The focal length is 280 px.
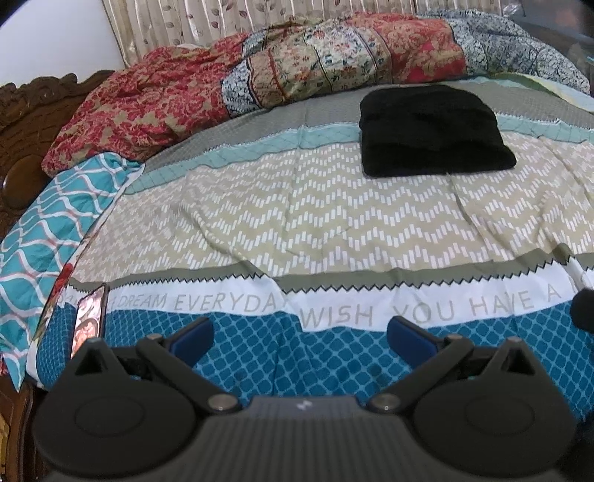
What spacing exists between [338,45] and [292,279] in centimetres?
61.3

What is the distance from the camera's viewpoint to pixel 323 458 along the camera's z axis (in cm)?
4.3

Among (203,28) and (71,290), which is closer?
(71,290)

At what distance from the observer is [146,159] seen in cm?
66.4

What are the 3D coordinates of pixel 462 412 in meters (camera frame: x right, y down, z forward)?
(0.037, 0.037, 0.050)

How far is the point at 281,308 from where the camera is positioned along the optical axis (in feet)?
0.762

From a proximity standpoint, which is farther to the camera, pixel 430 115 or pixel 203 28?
pixel 203 28

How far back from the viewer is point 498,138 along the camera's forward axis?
28.7 centimetres

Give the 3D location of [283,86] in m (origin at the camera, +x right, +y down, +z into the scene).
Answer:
(-0.052, -0.401, 0.574)

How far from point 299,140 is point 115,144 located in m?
0.594

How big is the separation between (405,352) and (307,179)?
299 mm

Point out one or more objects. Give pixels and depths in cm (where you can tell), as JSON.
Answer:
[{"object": "carved wooden headboard", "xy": [19, 122]}, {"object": "teal patterned pillow", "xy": [48, 230]}, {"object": "black pants", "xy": [434, 132], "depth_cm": 30.3}, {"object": "phone", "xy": [89, 321], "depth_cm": 29.4}]

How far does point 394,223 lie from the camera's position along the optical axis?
0.283 m

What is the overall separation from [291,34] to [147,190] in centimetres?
67.5

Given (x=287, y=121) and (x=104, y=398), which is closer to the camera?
(x=104, y=398)

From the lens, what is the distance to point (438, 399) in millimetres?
56

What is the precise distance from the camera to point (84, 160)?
59.6 centimetres

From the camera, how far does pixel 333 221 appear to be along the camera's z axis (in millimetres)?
299
